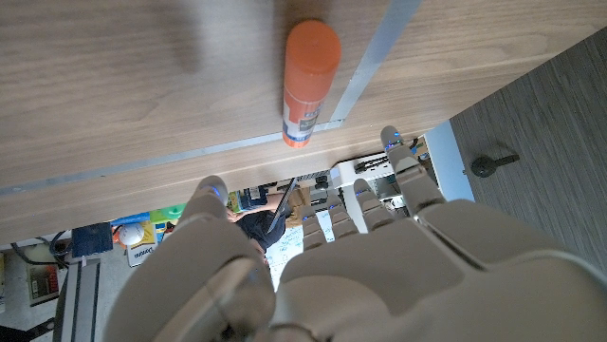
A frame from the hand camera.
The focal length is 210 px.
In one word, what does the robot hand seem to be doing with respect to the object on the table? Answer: Reaching
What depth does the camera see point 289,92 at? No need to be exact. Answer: 12 cm
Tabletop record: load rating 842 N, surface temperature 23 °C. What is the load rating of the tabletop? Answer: 842 N
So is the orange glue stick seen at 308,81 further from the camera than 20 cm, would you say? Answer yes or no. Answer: No
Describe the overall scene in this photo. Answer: A grey robotic hand reaches toward a wood-grain tabletop marked with strips of grey tape, where a glue stick with an orange cap is lying. Beyond the table edge there is a cluttered background with assorted items, and a dark grey floor is visible on the right.
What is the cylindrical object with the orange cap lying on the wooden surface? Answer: It is a glue stick.
